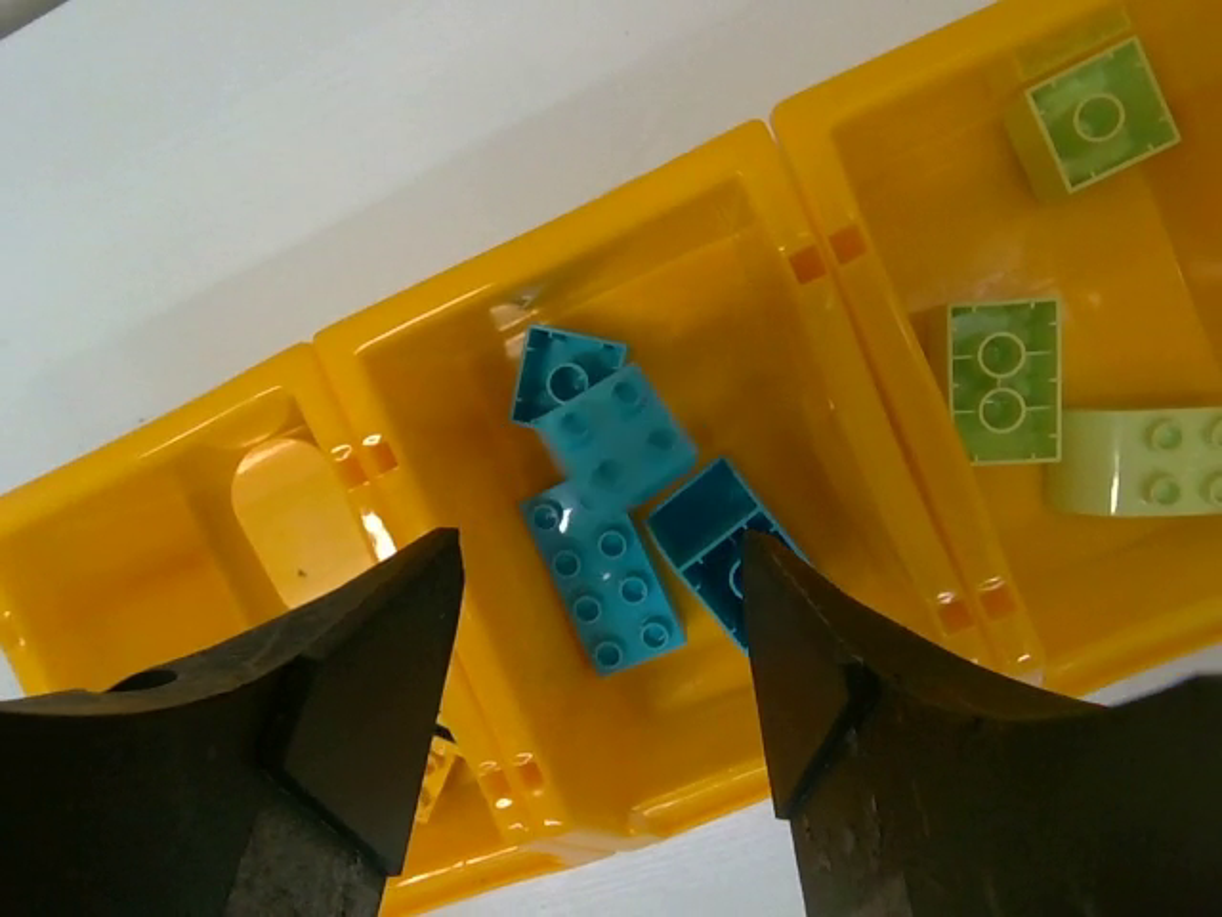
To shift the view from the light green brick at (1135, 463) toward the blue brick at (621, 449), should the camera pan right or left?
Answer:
left
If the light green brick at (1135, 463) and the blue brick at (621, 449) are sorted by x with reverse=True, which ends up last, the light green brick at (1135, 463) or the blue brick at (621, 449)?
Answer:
the blue brick
